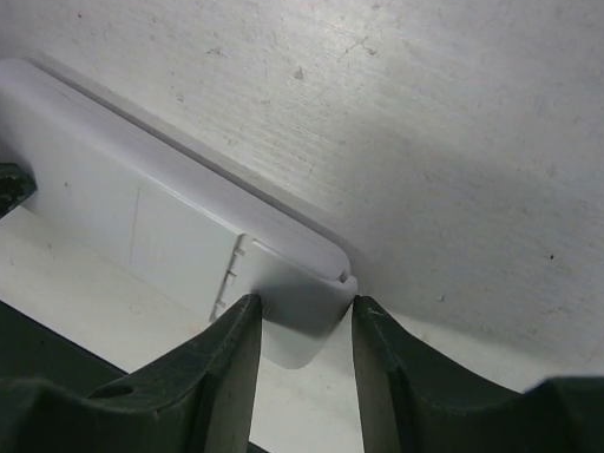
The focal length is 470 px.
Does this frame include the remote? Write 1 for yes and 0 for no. 1
